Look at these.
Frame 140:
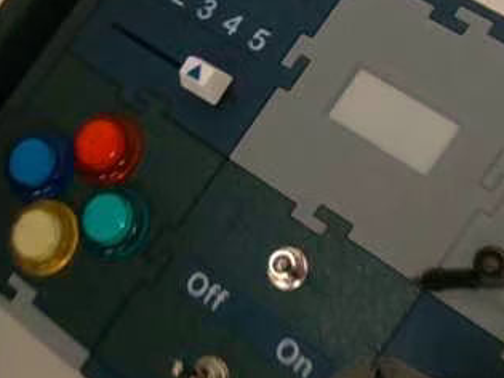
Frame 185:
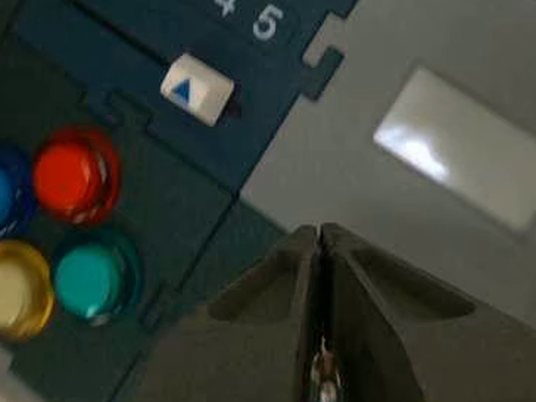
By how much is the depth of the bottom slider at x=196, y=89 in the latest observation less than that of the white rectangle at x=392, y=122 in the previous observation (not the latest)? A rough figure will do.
94mm
